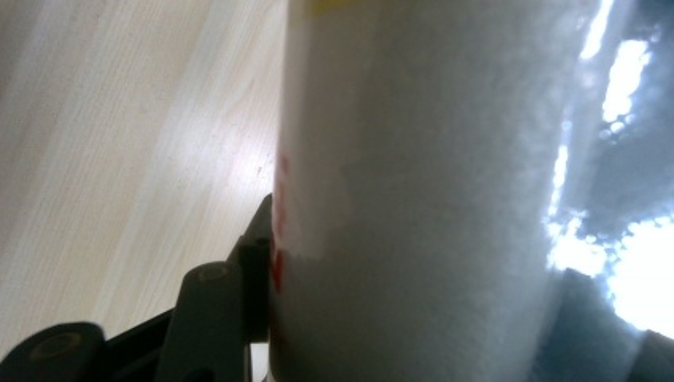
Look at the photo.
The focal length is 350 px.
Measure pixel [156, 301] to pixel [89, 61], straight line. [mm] Around 160 mm.
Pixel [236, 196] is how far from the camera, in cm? Around 29.7 cm.
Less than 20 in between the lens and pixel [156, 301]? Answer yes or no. Yes.
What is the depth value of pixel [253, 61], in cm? Around 26.1 cm.
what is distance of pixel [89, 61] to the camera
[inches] Around 5.7 in.
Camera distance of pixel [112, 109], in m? Around 0.162 m.
